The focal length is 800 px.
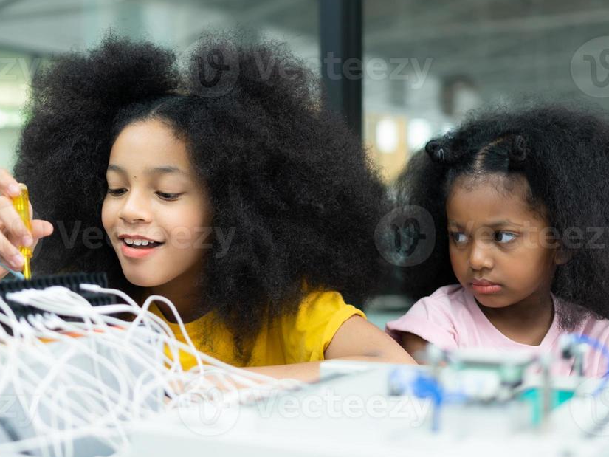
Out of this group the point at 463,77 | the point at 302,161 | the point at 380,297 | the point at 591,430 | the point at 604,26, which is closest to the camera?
the point at 591,430

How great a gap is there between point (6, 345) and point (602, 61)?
28.9 ft

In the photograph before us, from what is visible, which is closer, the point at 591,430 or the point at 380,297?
the point at 591,430

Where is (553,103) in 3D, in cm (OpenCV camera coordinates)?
(42, -21, 138)

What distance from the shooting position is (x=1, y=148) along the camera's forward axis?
4.84m

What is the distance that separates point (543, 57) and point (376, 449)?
10478mm

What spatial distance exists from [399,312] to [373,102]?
318 cm

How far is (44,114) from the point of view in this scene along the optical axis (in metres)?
1.30

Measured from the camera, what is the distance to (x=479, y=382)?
516 mm

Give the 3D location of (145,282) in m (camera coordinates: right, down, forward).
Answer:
(-0.23, 0.08, 1.12)

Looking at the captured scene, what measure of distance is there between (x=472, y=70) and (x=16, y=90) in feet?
21.1

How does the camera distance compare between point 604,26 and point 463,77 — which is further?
point 463,77

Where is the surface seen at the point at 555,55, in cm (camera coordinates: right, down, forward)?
(309, -214, 1018)

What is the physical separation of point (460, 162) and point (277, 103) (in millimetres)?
328

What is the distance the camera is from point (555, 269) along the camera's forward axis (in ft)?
4.33

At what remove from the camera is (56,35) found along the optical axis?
7.55 metres

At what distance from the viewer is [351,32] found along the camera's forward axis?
1.93 meters

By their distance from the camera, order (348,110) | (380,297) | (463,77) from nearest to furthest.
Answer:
1. (380,297)
2. (348,110)
3. (463,77)

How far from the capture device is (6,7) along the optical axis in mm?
7176

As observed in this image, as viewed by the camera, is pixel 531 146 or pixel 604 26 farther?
pixel 604 26

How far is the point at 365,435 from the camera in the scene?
0.50m

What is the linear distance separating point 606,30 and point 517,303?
319 inches

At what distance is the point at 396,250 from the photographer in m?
1.42
